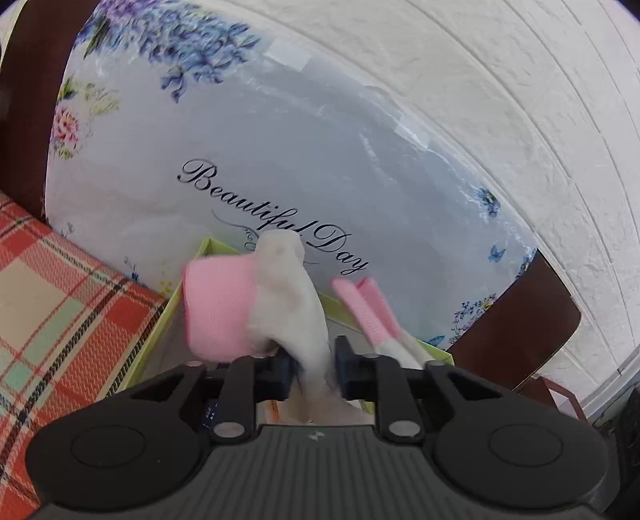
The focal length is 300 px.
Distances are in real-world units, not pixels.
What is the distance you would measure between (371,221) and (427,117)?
102 mm

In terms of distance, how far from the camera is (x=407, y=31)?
6.66 inches

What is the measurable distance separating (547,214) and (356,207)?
0.22 metres

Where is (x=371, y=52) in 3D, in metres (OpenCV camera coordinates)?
(0.043, -0.169, 0.182)

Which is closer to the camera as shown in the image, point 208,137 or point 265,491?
point 265,491

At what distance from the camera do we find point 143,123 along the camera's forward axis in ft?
0.60

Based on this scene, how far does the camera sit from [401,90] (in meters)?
0.20

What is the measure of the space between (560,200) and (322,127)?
0.888ft

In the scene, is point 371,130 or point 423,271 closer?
point 371,130

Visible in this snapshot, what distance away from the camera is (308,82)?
177mm

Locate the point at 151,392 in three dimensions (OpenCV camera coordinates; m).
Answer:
(-0.050, 0.037, 0.075)

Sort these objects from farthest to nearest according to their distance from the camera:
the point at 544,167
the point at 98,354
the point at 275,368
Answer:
the point at 544,167, the point at 98,354, the point at 275,368

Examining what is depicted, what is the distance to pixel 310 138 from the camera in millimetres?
200

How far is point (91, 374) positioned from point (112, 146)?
0.19 metres

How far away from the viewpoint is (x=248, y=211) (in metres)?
0.23

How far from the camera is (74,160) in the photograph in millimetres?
193

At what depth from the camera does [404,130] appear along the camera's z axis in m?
0.20

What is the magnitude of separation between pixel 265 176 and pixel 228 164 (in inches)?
1.18

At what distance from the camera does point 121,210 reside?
227 millimetres

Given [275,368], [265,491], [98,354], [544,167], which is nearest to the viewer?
[265,491]

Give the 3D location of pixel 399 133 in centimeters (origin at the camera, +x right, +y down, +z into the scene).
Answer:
(6.1, -10.1, 19.7)

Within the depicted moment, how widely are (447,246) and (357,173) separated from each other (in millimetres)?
106

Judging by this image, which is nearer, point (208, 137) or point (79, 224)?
point (208, 137)
